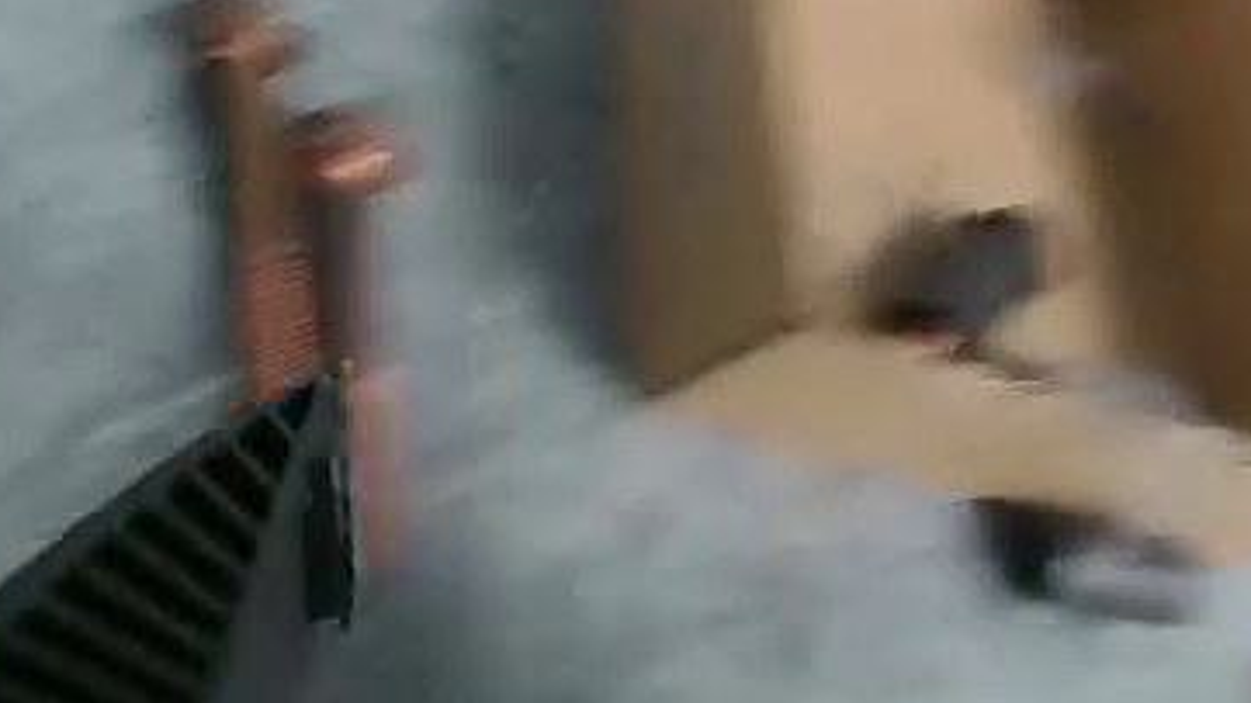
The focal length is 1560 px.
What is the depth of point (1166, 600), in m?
0.303
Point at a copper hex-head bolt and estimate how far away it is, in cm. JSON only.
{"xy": [348, 154], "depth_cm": 25.8}
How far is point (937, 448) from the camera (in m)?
0.279
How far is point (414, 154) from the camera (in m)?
0.288
